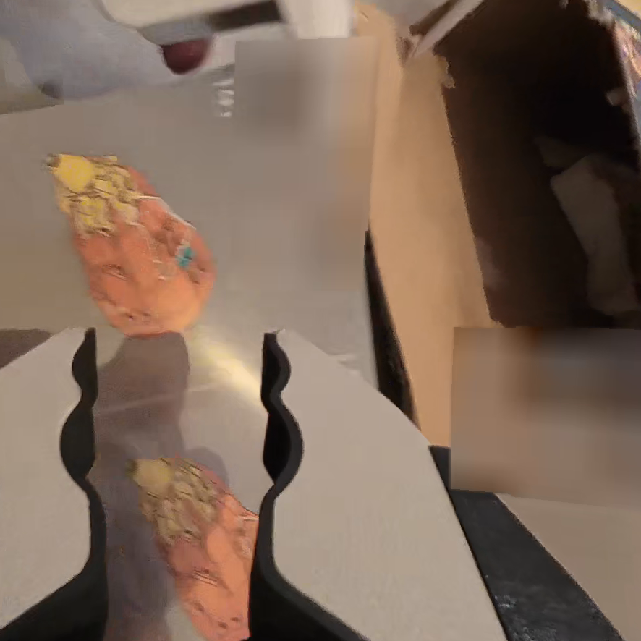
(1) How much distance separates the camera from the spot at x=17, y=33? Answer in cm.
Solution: Roughly 19.2 cm from the viewpoint.
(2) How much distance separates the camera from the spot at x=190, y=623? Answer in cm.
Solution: Roughly 16.4 cm from the viewpoint.
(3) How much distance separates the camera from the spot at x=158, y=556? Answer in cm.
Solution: Roughly 16.5 cm from the viewpoint.
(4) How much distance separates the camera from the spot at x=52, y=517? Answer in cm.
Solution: Roughly 7.0 cm from the viewpoint.
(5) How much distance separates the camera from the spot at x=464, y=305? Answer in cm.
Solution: Roughly 32.4 cm from the viewpoint.
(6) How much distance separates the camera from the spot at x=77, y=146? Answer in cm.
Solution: Roughly 19.4 cm from the viewpoint.
